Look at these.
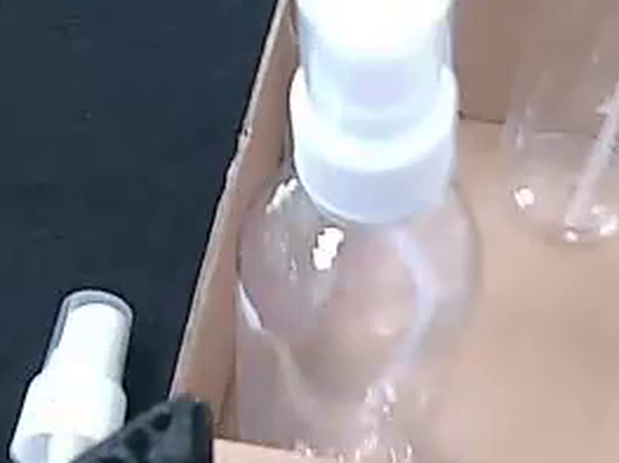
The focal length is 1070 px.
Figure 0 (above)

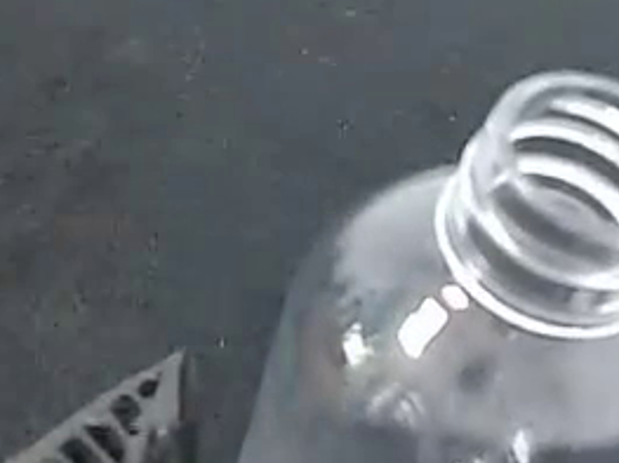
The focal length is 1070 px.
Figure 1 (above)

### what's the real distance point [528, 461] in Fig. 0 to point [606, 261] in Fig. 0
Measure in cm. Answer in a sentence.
A string stretched from point [528, 461] in Fig. 0 to point [606, 261] in Fig. 0 would measure 6.3cm.

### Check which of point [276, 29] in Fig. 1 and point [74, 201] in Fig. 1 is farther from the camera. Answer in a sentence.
Ranking point [276, 29] in Fig. 1 and point [74, 201] in Fig. 1 by depth, the farther comes out as point [276, 29] in Fig. 1.

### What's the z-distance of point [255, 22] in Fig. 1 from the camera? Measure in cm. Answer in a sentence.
The image puts point [255, 22] in Fig. 1 at a depth of 24.3cm.

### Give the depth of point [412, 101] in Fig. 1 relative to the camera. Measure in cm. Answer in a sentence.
The camera sees point [412, 101] in Fig. 1 at a depth of 23.7cm.

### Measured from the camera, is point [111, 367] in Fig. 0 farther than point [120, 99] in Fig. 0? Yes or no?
No.

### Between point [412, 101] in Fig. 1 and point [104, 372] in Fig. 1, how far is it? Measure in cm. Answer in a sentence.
The estimated distance from point [412, 101] in Fig. 1 to point [104, 372] in Fig. 1 is 9.3cm.

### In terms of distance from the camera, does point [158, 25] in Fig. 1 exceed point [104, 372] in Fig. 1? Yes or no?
Yes.

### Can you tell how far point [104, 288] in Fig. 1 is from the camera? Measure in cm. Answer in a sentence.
The z-distance from the camera to point [104, 288] in Fig. 1 is 19.8cm.

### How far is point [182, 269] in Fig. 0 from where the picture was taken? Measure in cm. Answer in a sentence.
Along the camera's viewing axis, point [182, 269] in Fig. 0 is 26.1cm out.

